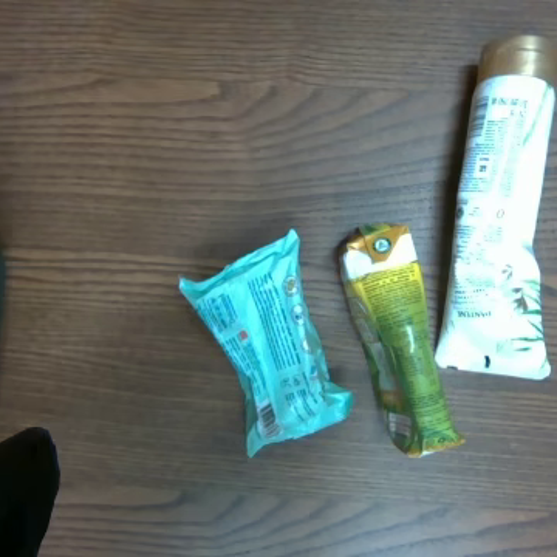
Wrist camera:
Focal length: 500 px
1. Which way to the pale green plastic wipes pack at x=249, y=302 from the tool tip, left or right?
A. left B. right
A.
2. how far forward must the claw go to be level with the pale green plastic wipes pack at x=249, y=302
A. 21cm B. 10cm
A.
